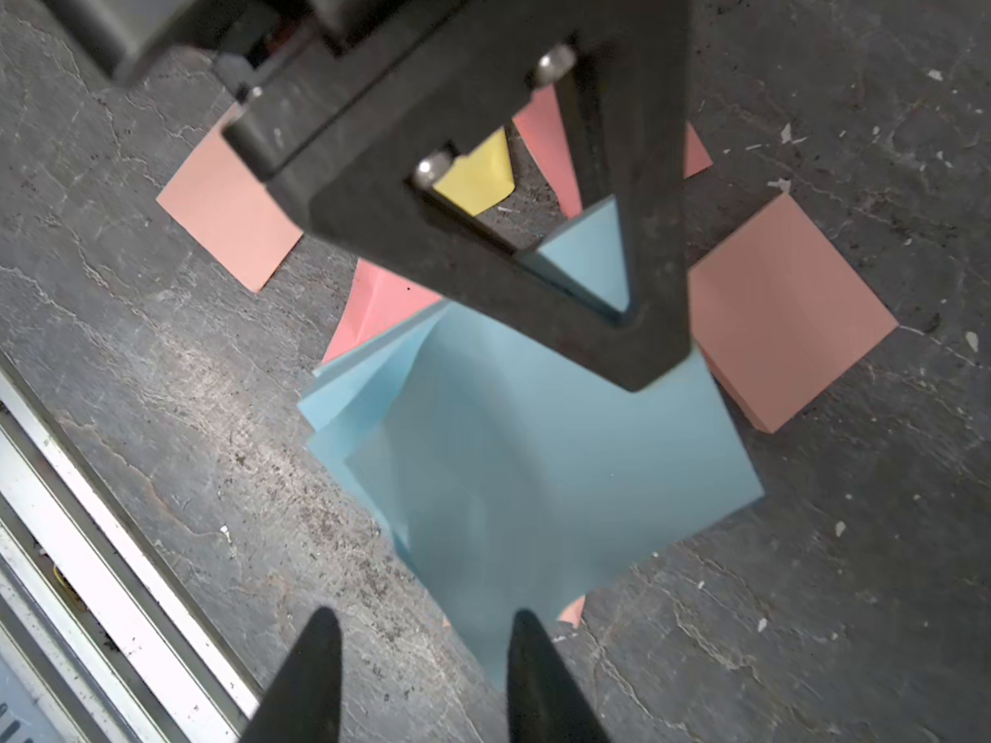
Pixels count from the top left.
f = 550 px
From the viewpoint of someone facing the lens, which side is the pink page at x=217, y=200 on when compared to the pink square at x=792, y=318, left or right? Right.
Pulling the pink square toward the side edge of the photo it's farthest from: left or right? Left.
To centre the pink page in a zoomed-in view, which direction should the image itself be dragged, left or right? Right.
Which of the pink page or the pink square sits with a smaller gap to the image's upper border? The pink page.
